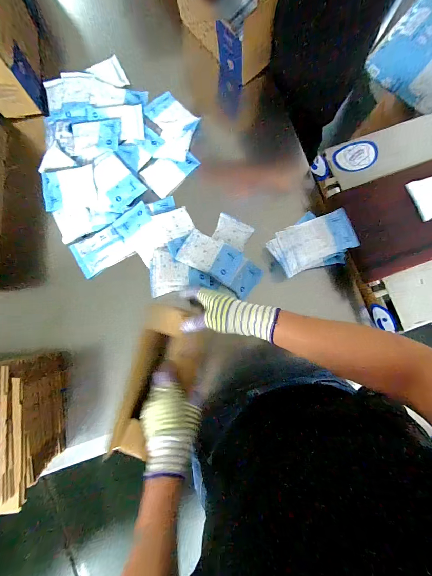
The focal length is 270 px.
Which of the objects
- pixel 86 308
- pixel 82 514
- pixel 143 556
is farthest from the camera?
pixel 82 514

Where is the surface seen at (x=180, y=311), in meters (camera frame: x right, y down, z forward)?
(-0.065, 0.043, 0.493)

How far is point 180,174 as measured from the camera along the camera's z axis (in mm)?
665

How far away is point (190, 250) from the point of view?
0.604 metres

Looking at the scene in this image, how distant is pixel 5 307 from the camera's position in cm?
77.4

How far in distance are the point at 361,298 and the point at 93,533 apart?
2075 mm

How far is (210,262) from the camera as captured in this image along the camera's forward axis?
1.949 ft

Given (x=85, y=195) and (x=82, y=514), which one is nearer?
(x=85, y=195)

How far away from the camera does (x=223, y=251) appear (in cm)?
60.2

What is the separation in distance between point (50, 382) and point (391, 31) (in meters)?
1.714

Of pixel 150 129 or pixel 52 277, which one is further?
pixel 52 277

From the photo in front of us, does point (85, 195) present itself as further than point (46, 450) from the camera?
Yes

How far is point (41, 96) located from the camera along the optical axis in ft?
2.323

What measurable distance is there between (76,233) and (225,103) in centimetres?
59.5

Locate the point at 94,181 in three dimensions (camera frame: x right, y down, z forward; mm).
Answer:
(-291, -254, 635)

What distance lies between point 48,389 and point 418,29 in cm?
171.8

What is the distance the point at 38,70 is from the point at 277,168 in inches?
28.62

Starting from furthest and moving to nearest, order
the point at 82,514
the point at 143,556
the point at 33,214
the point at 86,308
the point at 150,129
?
the point at 82,514
the point at 86,308
the point at 33,214
the point at 150,129
the point at 143,556

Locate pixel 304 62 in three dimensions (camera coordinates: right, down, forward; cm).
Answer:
(24.2, -61.6, 72.6)

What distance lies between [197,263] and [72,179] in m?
0.369

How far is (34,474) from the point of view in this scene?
0.492 m

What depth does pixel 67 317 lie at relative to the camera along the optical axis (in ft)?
2.977

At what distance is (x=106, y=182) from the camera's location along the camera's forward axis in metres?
0.634
